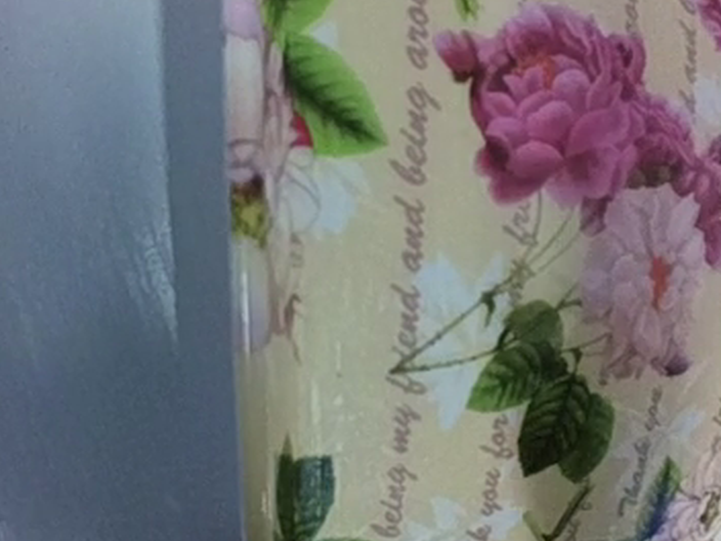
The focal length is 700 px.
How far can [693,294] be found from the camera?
4.60 inches

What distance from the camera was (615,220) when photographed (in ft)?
0.343

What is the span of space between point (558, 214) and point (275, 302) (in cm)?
4.4

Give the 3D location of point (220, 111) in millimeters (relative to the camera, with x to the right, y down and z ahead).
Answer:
(-16, -18, 77)

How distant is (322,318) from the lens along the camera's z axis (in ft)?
0.288

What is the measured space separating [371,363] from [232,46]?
0.044 metres

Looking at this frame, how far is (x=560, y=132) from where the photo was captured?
9.6cm

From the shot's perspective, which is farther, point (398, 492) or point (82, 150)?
point (398, 492)

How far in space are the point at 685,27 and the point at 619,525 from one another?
0.091 metres

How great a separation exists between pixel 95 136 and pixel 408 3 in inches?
1.64

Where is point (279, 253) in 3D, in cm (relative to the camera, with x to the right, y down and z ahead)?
(-1.0, -0.2, 8.4)

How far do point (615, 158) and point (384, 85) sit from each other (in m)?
0.041

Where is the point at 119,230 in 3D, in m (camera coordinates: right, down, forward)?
(-0.028, -0.005, 0.077)

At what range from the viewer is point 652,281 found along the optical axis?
0.364ft

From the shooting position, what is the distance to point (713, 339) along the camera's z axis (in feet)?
0.403

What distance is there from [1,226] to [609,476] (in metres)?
0.107

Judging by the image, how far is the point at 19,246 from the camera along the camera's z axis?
7.2cm

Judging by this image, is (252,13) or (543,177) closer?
(252,13)

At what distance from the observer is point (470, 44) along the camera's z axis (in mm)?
88

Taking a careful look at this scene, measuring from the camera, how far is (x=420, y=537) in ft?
0.338

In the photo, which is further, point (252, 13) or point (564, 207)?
point (564, 207)
